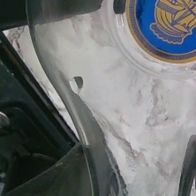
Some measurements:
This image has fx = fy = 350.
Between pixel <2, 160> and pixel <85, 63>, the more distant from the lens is pixel <2, 160>.
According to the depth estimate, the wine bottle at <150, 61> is 0.09 metres from the camera.
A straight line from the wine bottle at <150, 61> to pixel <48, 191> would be 0.04 metres long.
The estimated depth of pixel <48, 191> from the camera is 0.09 metres.
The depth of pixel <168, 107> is 0.10 metres.
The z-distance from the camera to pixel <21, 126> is 0.41 metres.
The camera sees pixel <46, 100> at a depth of 0.37 metres.
